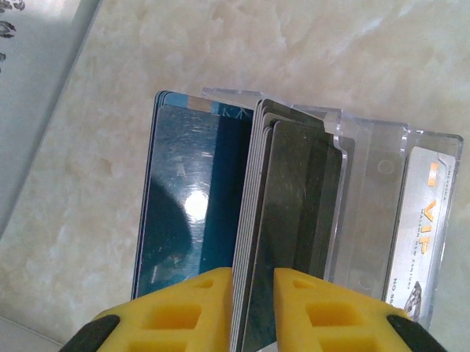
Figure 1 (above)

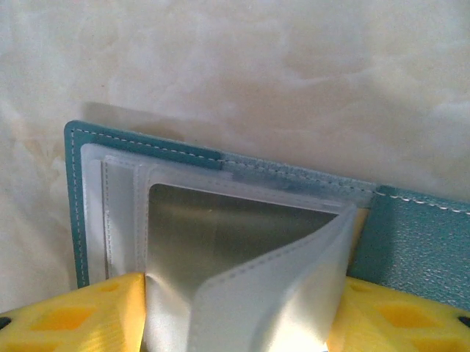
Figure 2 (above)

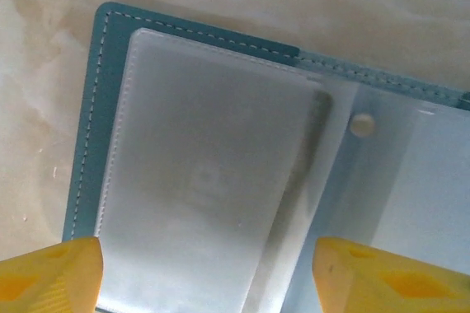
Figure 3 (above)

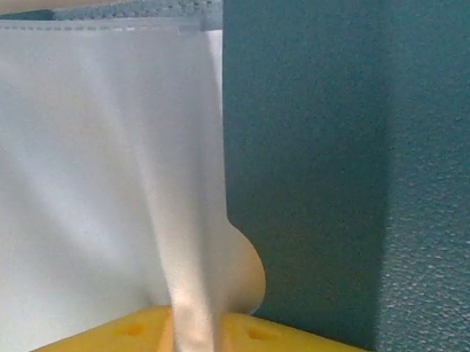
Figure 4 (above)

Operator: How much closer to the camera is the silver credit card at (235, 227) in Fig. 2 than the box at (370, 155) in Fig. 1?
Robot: 4.6cm
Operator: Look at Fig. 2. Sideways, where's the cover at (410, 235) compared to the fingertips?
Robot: right by 4.8cm
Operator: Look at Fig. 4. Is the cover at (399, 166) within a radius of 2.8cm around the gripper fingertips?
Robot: no
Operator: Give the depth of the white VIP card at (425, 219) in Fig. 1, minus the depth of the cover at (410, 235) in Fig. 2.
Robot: 5.3cm
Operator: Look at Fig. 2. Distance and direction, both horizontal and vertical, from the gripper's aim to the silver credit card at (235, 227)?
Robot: left by 0.1cm and up by 2.3cm
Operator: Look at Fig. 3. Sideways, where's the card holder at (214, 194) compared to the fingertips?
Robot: right by 0.2cm
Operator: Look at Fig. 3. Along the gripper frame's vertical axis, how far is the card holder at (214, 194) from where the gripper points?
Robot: up by 1.4cm
